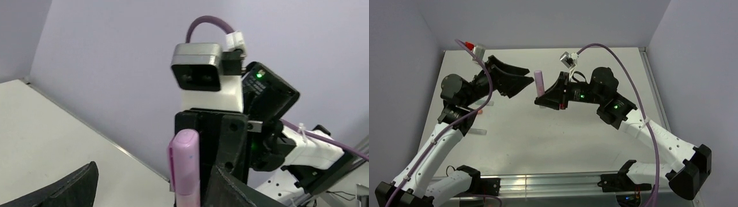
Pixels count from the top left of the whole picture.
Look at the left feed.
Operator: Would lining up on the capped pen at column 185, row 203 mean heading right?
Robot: yep
